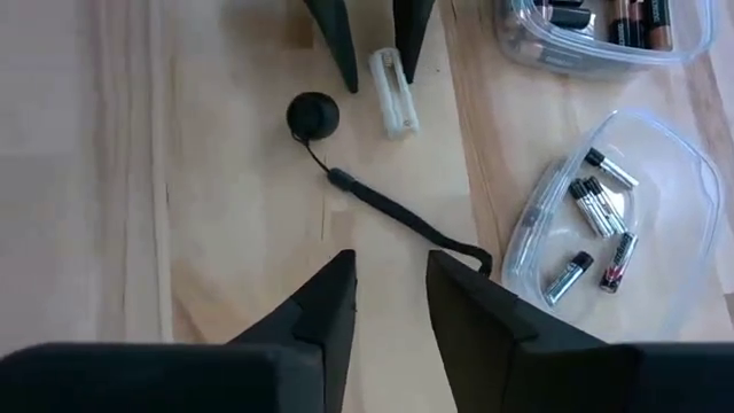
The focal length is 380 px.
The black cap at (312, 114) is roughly 2.9 centimetres across.
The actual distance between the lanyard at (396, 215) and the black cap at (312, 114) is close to 7.7 centimetres.
